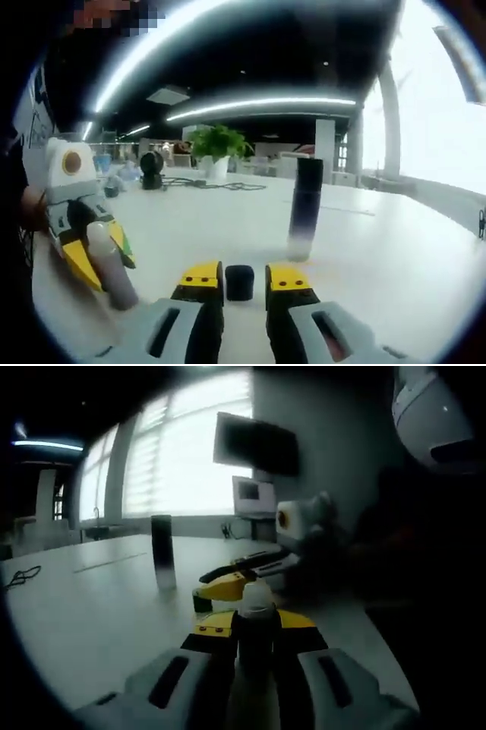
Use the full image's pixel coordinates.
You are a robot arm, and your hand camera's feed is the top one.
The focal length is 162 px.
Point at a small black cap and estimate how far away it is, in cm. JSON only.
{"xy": [240, 282], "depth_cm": 11.2}
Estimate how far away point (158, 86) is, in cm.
276.3
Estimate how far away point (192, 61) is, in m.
2.165
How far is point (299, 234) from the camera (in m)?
0.181
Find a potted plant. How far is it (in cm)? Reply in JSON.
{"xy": [216, 148], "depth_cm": 84.6}
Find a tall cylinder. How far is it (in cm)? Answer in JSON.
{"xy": [305, 209], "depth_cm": 17.4}
